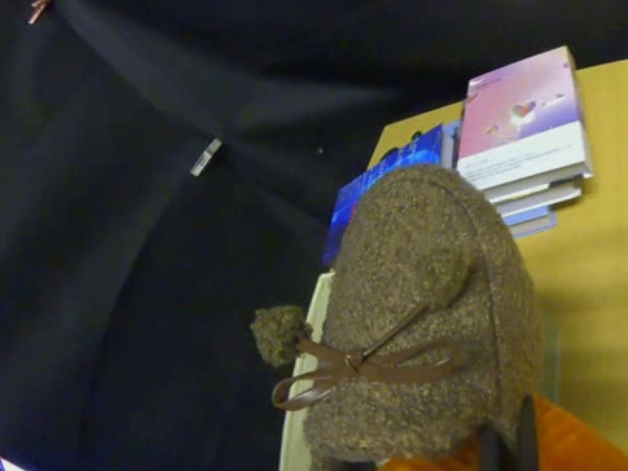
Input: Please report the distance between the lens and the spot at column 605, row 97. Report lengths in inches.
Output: About 18.7 in
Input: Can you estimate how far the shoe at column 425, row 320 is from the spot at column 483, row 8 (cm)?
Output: About 66.1 cm
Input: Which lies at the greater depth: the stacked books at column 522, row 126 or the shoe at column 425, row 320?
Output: The stacked books
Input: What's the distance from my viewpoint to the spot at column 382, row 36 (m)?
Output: About 0.705 m
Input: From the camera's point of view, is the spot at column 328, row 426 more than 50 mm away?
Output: Yes
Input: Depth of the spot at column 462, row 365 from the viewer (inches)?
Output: About 4.5 in
